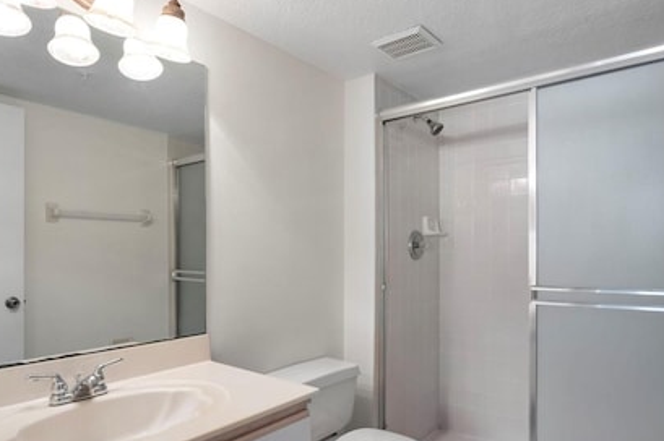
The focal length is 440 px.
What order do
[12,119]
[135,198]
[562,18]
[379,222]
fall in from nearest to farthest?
[12,119], [135,198], [562,18], [379,222]

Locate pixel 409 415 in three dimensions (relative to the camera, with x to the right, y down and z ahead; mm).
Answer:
(452, 1151, 2488)

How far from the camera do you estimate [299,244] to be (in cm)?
214

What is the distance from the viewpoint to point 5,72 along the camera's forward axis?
126 centimetres

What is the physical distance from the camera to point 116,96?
152 centimetres

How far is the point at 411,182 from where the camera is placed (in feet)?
8.64

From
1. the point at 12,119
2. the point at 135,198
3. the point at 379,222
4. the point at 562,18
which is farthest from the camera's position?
the point at 379,222

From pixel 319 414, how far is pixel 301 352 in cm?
33

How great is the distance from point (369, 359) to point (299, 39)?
63.2 inches

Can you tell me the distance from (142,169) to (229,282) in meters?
0.56

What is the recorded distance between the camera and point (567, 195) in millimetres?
1818

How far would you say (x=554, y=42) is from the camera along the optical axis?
212 cm

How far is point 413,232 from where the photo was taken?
262 centimetres

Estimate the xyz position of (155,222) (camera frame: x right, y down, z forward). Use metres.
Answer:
(-0.66, 0.01, 1.59)

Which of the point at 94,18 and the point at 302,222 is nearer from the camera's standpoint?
the point at 94,18

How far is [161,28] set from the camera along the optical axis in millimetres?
1483

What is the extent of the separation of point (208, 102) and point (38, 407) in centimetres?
121

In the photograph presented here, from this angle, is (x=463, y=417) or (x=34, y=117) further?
(x=463, y=417)

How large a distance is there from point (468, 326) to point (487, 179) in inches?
36.7

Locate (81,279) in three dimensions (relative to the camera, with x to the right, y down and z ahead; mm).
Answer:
(-824, 198, 1392)

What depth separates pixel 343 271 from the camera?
2.42m

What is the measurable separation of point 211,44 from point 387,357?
1.72m

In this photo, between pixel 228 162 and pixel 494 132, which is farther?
pixel 494 132
